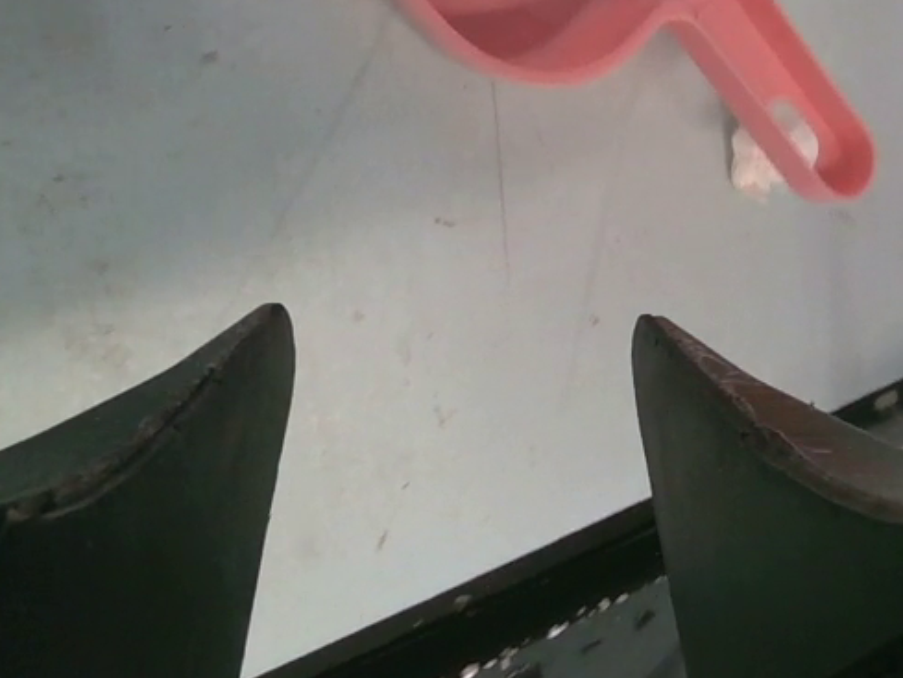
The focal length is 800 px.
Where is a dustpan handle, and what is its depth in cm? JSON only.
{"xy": [737, 36], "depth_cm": 21.2}
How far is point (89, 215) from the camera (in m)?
0.182
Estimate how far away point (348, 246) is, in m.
0.212
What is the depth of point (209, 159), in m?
0.193
